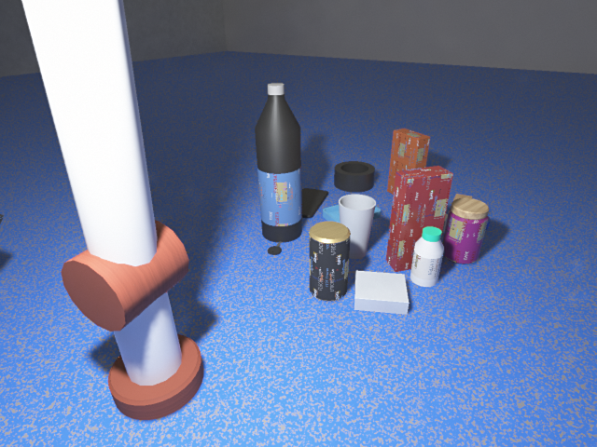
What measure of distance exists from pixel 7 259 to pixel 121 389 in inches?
19.78

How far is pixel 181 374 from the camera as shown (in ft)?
1.563

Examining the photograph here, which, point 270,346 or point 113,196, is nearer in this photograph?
point 113,196

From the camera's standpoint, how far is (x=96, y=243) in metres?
0.363

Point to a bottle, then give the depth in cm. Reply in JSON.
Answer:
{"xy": [279, 169], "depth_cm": 72.9}

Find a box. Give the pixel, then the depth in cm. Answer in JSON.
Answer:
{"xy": [415, 210], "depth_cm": 65.6}

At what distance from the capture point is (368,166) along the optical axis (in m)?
1.060

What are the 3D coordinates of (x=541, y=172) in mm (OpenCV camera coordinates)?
(711, -149, 1124)

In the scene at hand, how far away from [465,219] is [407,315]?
21.1 centimetres

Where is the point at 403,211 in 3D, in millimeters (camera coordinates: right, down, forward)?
(178, -20, 650)

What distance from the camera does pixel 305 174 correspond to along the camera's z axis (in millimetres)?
1142

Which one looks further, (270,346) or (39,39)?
(270,346)

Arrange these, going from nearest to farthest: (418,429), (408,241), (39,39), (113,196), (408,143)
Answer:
1. (39,39)
2. (113,196)
3. (418,429)
4. (408,241)
5. (408,143)

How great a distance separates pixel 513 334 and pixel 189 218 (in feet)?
2.277

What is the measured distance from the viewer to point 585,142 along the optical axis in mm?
1369

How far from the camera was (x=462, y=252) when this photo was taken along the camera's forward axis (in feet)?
2.339

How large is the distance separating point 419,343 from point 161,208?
690 millimetres

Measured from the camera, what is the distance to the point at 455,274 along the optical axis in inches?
27.72

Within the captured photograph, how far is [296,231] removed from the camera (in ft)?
2.662
